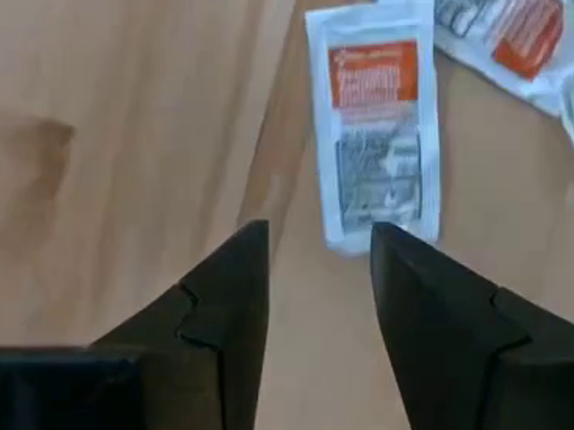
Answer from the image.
claw alignment to the squarish white wipe packet at (x=369, y=38) = 0.014 metres right, 0.041 metres up
forward gap from the jaw tips along the tool axis to the squarish white wipe packet at (x=369, y=38) = 0.032 metres
